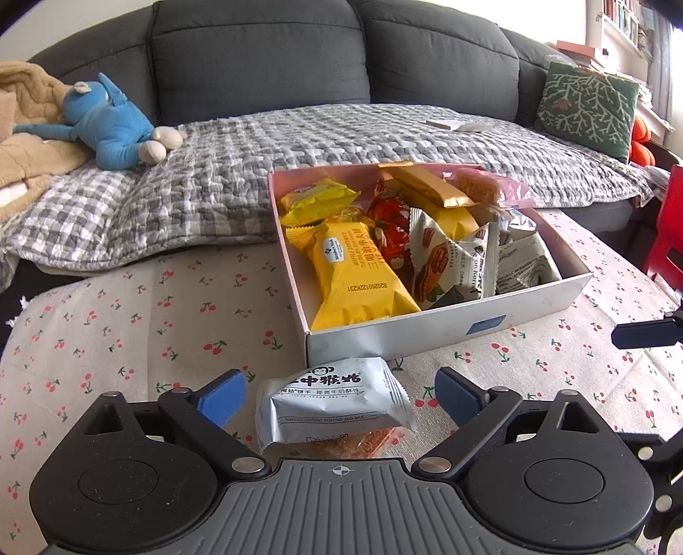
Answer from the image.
Estimate the camera's range to the cherry-print tablecloth located at (141,324). Give it in mm. Digits only.
Answer: 228
Depth comparison between the shallow box located at (427,328) and the checked quilt located at (298,141): which is farther?
Answer: checked quilt
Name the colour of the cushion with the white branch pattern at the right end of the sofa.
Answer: Dark green
From the camera, how far is the orange wrapper located at (363,442) (mm)? Digits only.
Answer: 148
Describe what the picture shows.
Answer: A two-fingered gripper reaches toward a silver-white snack packet on a cherry-patterned cloth, with an open box of assorted packaged snacks behind it and a dark grey sofa in the background.
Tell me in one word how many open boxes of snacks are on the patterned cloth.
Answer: One
How far does the blue plush toy located at (115,124) lie from the point of view of this shot (mm)? Digits only.
Answer: 415
